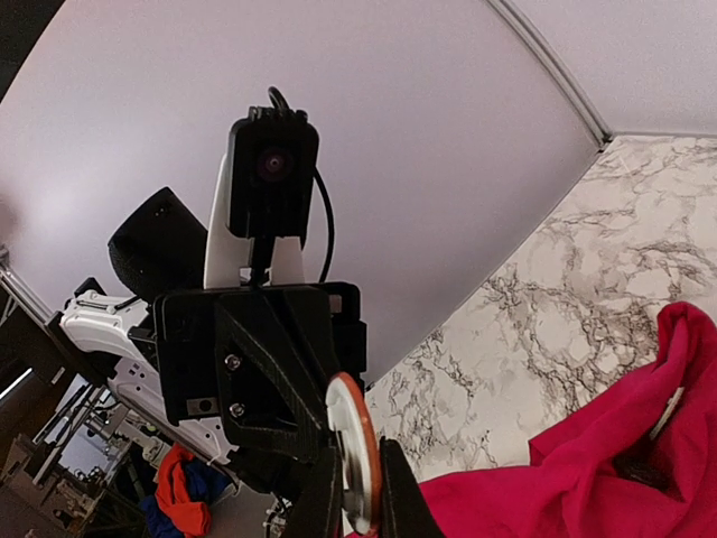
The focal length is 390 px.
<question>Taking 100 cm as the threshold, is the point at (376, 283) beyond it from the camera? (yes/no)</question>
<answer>No.</answer>
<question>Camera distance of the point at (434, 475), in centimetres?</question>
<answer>38.2 cm.</answer>
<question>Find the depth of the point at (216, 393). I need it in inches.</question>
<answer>6.6 in.</answer>
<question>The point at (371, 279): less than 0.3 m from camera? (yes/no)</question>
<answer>No.</answer>
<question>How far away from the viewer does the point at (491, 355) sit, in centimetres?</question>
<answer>45.7 cm.</answer>
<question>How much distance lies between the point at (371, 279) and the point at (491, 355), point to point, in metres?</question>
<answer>0.265 m.</answer>
